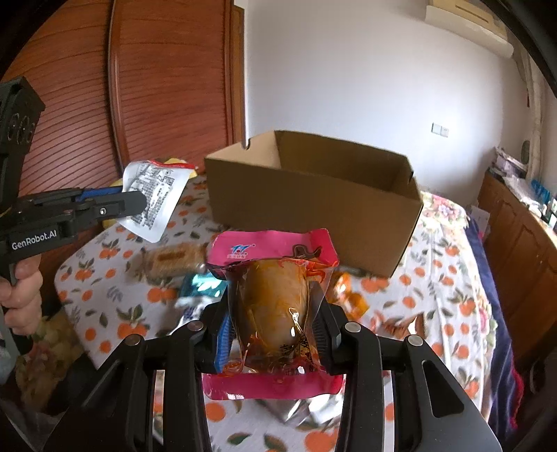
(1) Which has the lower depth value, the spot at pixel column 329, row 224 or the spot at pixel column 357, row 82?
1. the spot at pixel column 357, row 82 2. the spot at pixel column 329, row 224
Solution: 2
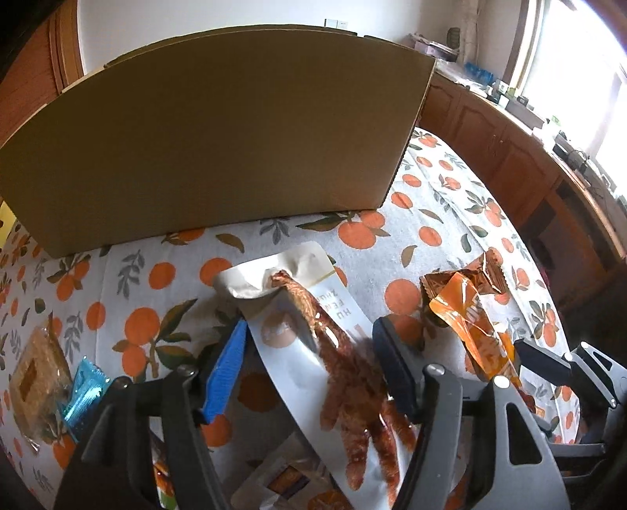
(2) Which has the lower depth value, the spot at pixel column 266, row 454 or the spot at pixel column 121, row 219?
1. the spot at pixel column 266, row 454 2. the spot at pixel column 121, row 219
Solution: 1
